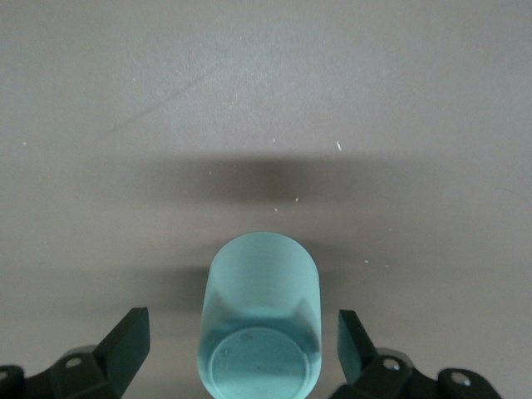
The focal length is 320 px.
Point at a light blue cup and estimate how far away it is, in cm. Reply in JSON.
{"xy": [259, 352], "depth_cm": 13.5}
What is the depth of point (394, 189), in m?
0.207
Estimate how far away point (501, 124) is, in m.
0.197
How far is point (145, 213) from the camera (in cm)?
21.2
